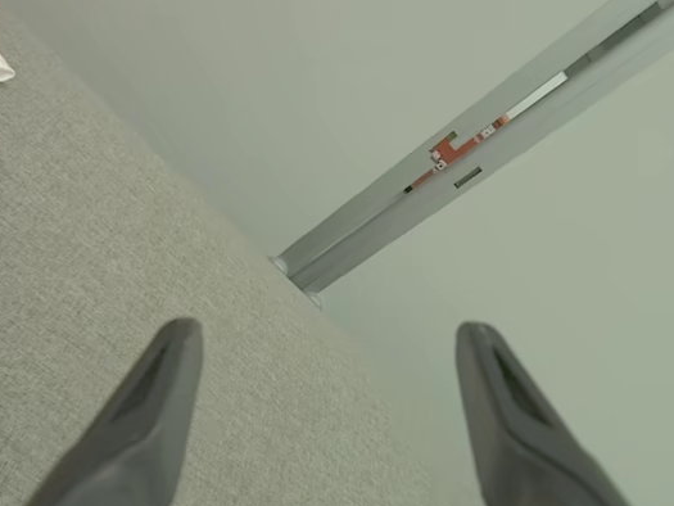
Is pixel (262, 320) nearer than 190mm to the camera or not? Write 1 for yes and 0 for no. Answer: 0
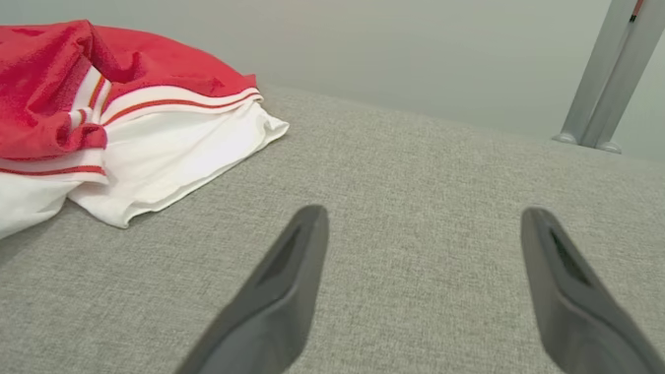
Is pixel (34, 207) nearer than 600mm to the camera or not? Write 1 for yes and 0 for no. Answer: 1
